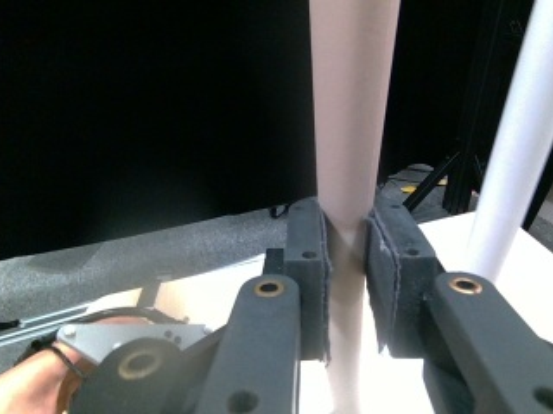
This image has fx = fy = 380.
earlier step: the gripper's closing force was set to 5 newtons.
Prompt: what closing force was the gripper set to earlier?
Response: it was set to 5 newtons.

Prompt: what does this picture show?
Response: a dark gripper with padded jaws is closed around a pale upright pole, with another white pole off to the right.

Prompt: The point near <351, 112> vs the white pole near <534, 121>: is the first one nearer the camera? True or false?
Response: True.

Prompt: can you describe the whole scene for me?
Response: two dark gripper fingers with padded tips hold a pale pole over a bright, light-coloured surface, and a second white pole stands to the right. a large black panel fills much of the background, with grey carpet below it. part of someone's arm and a metal bracket show at the lower left.

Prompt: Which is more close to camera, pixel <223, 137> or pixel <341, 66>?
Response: Pixel <341, 66>.

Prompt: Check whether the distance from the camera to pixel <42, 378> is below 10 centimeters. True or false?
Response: False.

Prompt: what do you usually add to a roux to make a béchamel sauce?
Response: milk

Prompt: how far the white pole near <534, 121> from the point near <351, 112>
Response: About 8.7 centimeters.

